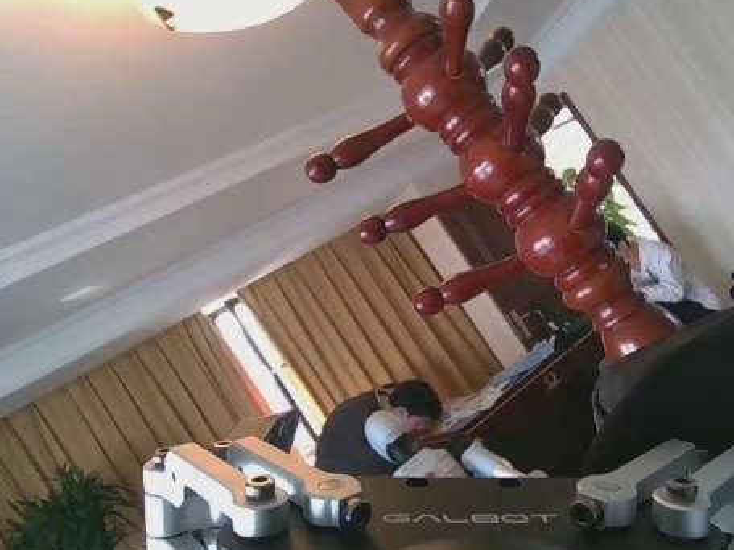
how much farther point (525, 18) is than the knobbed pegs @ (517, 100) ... 3.2 metres.
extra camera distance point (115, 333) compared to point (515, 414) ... 1.0 metres.
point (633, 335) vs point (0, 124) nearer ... Point (633, 335).
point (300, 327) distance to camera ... 4.9 metres.
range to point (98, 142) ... 2.6 metres.
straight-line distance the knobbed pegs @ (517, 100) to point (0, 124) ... 2.2 metres.
